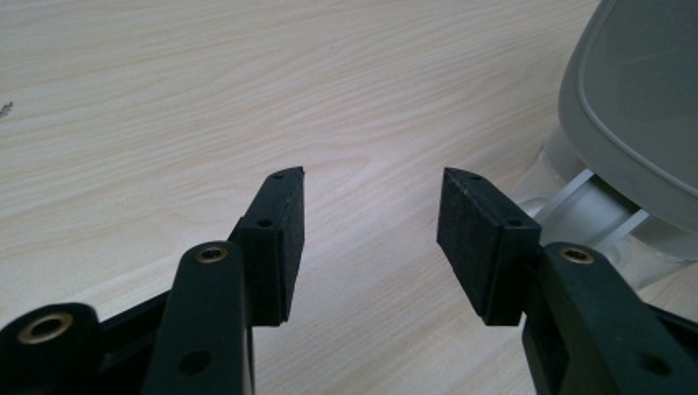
4.2 cm: is pixel (674,122) farther than that from the camera?
A: Yes
B: No
Answer: A
Range to pixel (116,328)?
A: 1.6 cm
B: 6.5 cm
C: 3.2 cm
Answer: B
Checking: how far is pixel (685,163) from my camera right now?
A: 9.6 cm
B: 5.8 cm
C: 16.2 cm
Answer: A
Which sits closer to the camera, pixel (453,275) or pixel (402,40), in this frame?
A: pixel (402,40)
B: pixel (453,275)
Answer: B
From where this photo was taken, how far away is pixel (127,150)?
A: 22.0 cm
B: 41.6 cm
Answer: A
In this picture, how far from the camera is pixel (155,89)?
A: 12.0 cm
B: 25.5 cm
Answer: B
Tell me the distance between pixel (685,163) and pixel (674,122).
Answer: 1.2 cm
